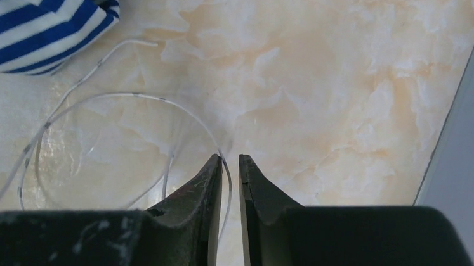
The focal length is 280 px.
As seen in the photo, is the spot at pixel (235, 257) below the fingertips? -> yes
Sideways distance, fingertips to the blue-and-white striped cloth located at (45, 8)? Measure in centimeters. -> left 6.4
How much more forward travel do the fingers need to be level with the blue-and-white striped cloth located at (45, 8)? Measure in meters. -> 0.011
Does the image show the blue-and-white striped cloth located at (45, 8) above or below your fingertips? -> above
